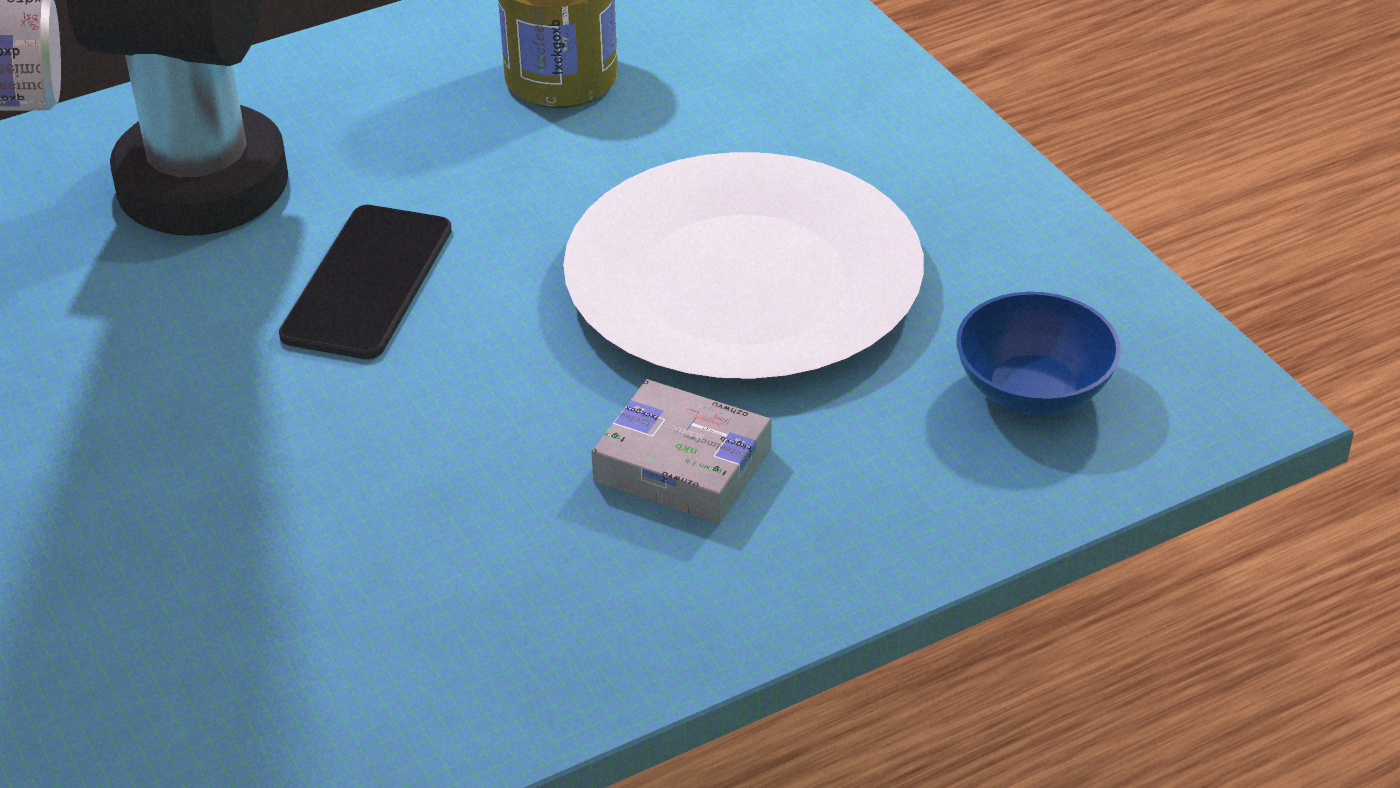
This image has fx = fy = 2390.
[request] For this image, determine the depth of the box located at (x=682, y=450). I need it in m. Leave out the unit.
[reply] 1.49
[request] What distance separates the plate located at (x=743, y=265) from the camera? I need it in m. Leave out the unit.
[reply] 1.66
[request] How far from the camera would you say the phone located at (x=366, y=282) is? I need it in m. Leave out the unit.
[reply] 1.65
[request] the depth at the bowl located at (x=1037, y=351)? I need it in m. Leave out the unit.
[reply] 1.59
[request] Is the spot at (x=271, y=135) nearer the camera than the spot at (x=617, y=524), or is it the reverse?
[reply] spot at (x=617, y=524)
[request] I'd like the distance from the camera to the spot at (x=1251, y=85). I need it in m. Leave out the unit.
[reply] 3.04
